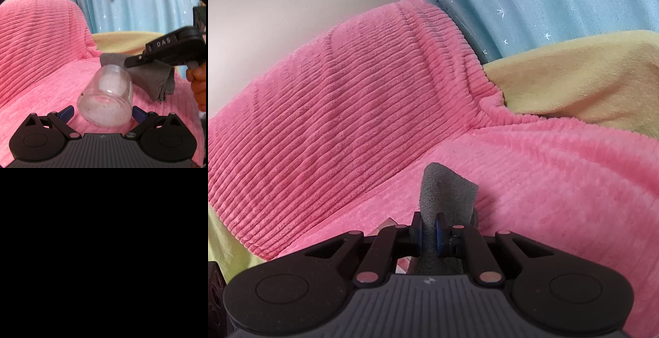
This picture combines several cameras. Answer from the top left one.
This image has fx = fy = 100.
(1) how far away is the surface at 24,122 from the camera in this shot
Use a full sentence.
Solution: The surface at 24,122 has a depth from the camera of 2.6 in.
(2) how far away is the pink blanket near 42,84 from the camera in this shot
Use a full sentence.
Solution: The pink blanket near 42,84 has a depth from the camera of 12.2 in.
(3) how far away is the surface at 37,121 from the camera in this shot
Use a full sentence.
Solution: The surface at 37,121 has a depth from the camera of 2.9 in.
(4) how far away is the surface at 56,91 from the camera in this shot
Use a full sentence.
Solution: The surface at 56,91 has a depth from the camera of 10.5 in.
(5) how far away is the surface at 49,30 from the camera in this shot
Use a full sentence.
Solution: The surface at 49,30 has a depth from the camera of 12.3 in.
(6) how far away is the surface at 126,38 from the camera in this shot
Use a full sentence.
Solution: The surface at 126,38 has a depth from the camera of 17.9 in.
